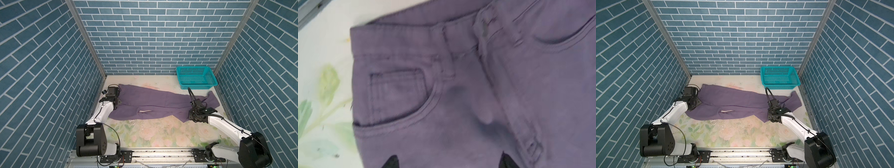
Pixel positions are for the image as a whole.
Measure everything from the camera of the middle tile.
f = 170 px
With respect to the gripper tips, the lateral displacement of the cloth @ <525, 83> is 9.6cm right.
Along the gripper's pointing direction, the cloth @ <525, 83> lies ahead of the fingertips by 10.9cm.
